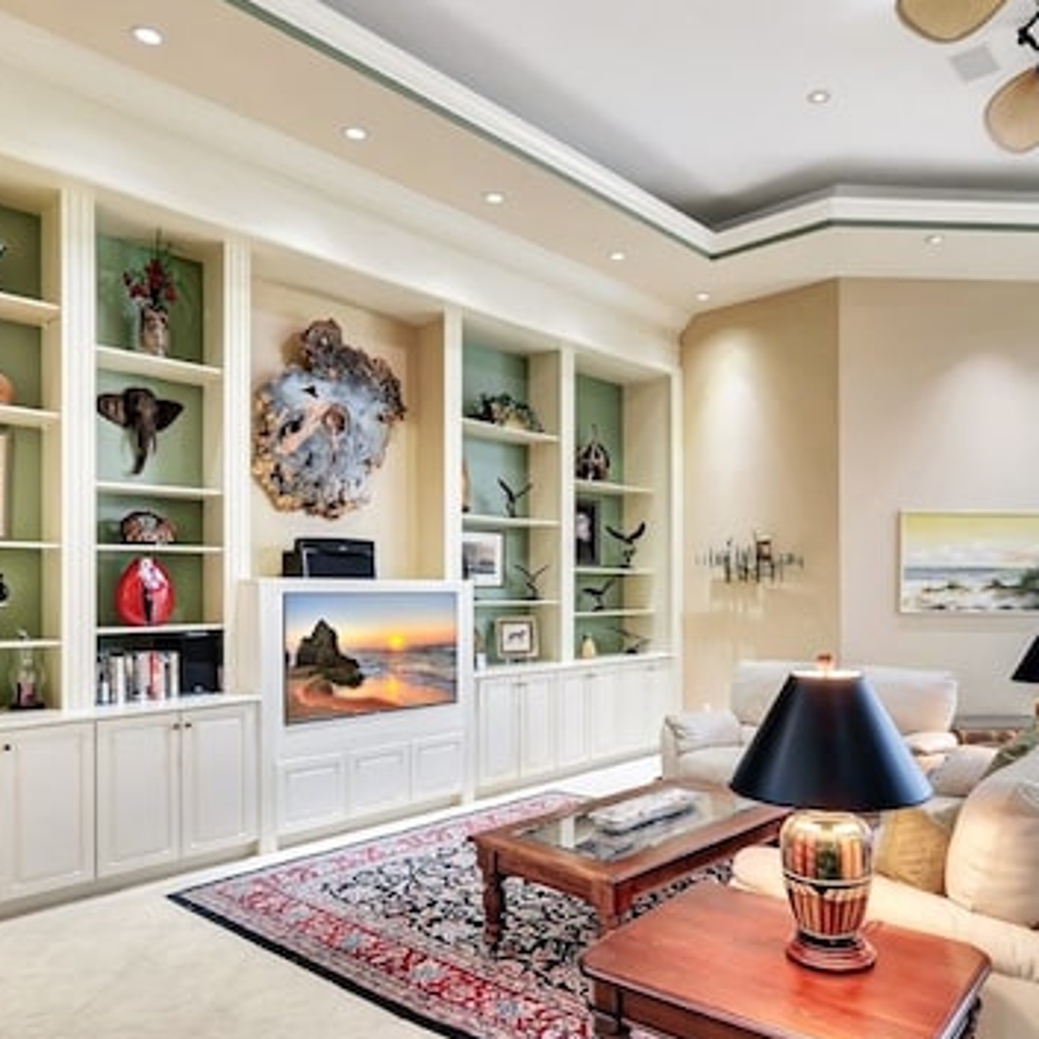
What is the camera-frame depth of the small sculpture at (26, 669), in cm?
385.4
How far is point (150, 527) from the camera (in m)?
4.29
